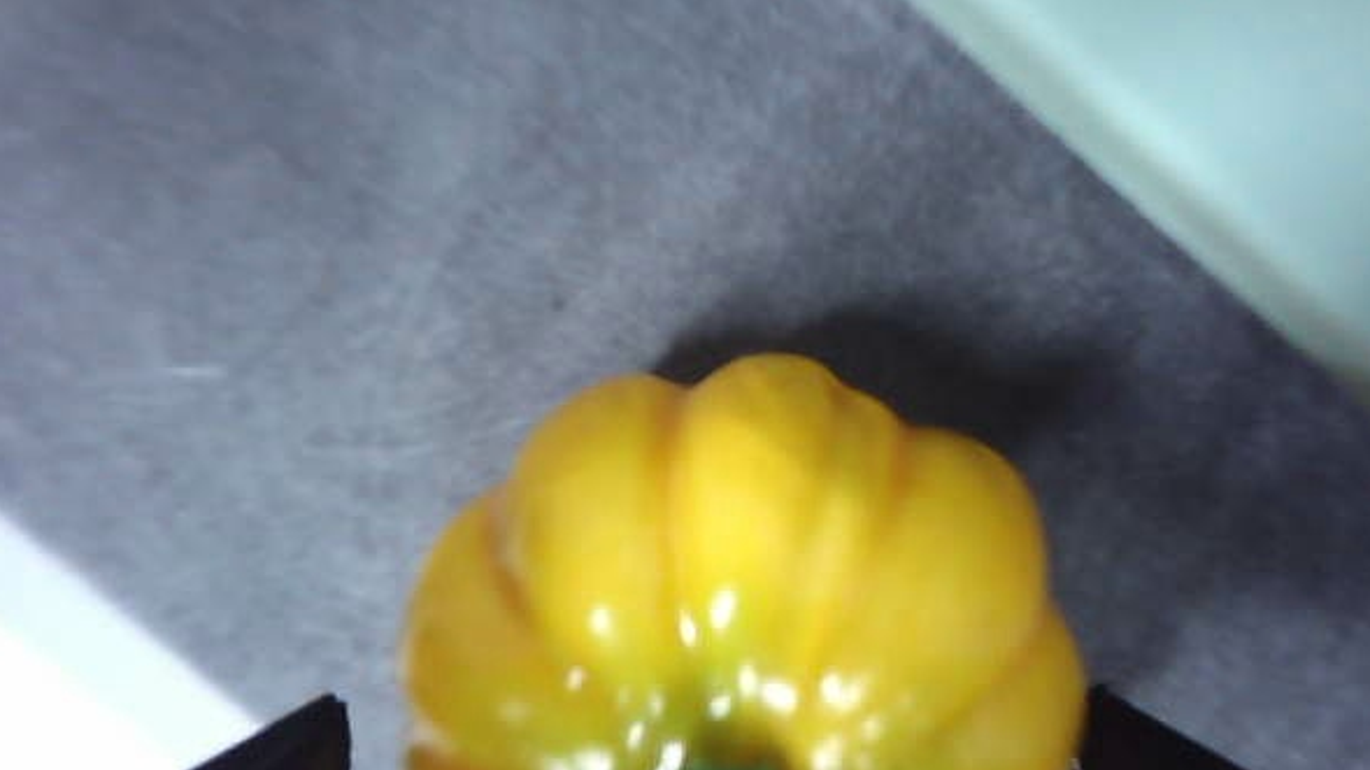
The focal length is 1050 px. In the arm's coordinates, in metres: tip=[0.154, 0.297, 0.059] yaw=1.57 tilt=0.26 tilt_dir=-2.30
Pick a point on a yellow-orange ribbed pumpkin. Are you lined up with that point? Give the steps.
Yellow-orange ribbed pumpkin: pixel (740, 666)
Spot straight below the gripper: (720, 728)
Gap right in the image ≈ 0.005 m
Gap up in the image ≈ 0.015 m
Image right, in the arm's axes = (cos(yaw), sin(yaw)) = (cos(1.57), sin(1.57)) = (0.001, 1.000)
Image up, in the arm's axes = (-sin(yaw), cos(yaw)) = (-1.000, 0.001)
Move = gap right * image right + gap up * image up = 0.005 * (0.001, 1.000) + 0.015 * (-1.000, 0.001) = (-0.015, 0.005) m
Target = tip + move = (0.154, 0.297) + (-0.015, 0.005) = (0.139, 0.302) m
Distance to move = sqrt((-0.015)^2 + 0.005^2) = 0.016 m
Lined up (within 0.02 m)? 0.016 < 0.02, so yes
